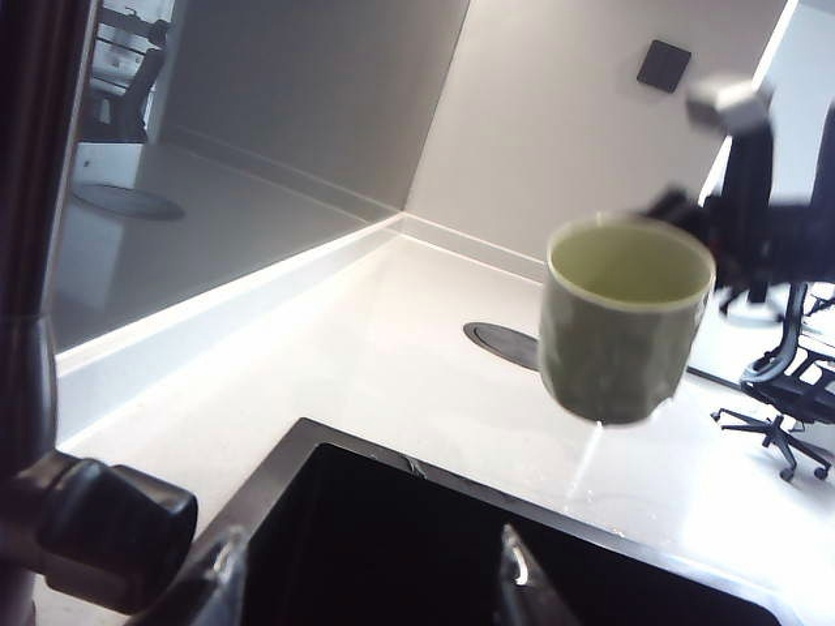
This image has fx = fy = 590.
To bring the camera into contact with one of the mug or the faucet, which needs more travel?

The mug

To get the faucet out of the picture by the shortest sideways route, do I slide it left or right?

Left

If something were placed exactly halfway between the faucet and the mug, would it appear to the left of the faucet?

No

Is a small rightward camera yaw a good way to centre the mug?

Yes

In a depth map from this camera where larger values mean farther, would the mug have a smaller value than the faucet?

No

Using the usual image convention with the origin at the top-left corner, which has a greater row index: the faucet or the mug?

The faucet

